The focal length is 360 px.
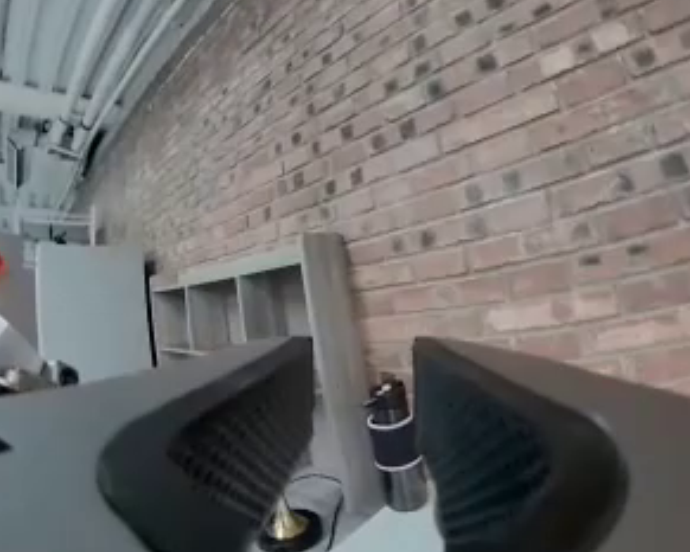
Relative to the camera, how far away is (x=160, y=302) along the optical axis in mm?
1328

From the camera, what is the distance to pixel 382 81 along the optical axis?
0.734m

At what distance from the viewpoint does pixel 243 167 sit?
114.4 centimetres

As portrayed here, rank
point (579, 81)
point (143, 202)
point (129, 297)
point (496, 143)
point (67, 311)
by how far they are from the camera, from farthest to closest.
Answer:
point (143, 202)
point (129, 297)
point (67, 311)
point (496, 143)
point (579, 81)

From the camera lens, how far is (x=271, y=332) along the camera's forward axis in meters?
0.982

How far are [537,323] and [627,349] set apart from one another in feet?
0.503

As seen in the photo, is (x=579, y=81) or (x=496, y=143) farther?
(x=496, y=143)

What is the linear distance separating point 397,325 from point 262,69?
3.011ft

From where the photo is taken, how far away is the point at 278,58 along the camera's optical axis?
3.240 feet

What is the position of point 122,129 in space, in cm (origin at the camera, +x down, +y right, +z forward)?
(-100.0, -169.2, 228.4)

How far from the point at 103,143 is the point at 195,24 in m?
1.944

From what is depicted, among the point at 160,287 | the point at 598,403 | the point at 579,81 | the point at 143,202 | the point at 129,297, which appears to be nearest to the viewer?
the point at 598,403

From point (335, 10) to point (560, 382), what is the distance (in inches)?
41.26

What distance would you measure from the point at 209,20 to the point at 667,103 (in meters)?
1.753

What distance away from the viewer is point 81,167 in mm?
2921

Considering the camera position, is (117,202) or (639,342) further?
(117,202)

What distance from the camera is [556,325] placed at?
571 mm

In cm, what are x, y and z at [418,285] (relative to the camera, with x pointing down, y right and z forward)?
(2.2, 15.0, 74.3)

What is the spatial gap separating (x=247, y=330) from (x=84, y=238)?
8.690 ft

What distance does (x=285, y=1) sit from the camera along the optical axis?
0.946m

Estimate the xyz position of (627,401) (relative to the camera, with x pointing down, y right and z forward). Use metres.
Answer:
(0.033, 0.064, 0.073)

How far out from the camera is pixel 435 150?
2.217ft
